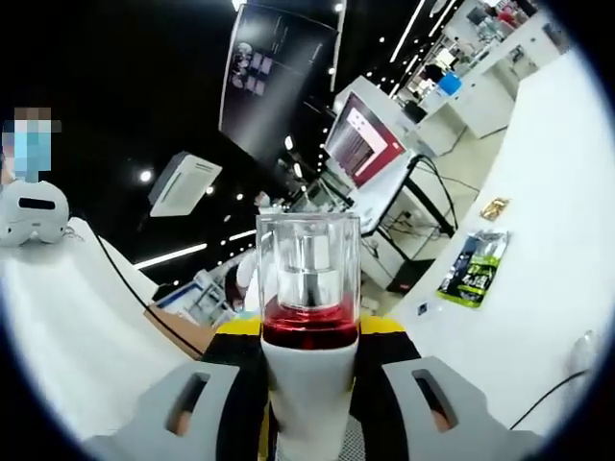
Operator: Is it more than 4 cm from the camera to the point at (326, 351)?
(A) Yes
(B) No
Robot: A
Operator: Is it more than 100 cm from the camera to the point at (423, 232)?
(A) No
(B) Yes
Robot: B
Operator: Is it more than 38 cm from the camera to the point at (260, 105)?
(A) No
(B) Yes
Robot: B
